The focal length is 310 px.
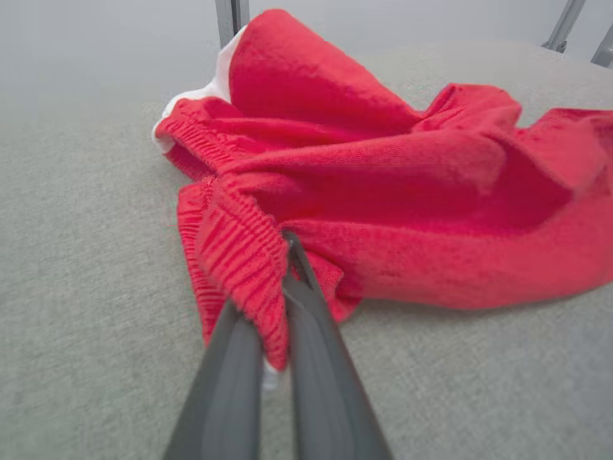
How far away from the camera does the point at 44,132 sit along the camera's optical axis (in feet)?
0.79

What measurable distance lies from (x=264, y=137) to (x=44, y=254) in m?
0.14

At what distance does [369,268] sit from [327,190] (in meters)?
0.04

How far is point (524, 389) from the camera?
13.7cm

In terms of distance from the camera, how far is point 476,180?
0.465ft

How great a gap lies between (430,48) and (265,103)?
0.38m

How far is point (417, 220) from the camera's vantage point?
15.4cm

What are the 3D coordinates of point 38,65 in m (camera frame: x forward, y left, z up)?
(0.460, 0.441, 0.272)

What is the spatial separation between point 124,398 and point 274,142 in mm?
152

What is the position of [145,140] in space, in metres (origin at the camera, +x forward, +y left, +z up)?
(0.230, 0.125, 0.069)

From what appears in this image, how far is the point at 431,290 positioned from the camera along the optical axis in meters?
0.14

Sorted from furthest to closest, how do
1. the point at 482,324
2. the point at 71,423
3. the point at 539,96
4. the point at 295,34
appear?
1. the point at 539,96
2. the point at 295,34
3. the point at 482,324
4. the point at 71,423

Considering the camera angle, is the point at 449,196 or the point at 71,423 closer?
the point at 71,423

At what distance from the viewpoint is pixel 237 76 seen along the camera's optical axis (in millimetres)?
189

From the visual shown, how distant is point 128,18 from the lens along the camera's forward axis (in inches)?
18.82

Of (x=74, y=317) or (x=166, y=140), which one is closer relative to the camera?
(x=74, y=317)

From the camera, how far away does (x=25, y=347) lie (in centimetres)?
12.4

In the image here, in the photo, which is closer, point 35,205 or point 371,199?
point 371,199

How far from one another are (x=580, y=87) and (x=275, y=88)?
40.5cm

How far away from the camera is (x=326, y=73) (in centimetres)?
17.7

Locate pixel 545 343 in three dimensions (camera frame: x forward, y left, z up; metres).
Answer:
(0.151, -0.112, -0.053)

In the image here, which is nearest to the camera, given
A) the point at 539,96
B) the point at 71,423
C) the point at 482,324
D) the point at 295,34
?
the point at 71,423

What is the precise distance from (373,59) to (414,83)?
9.4 centimetres
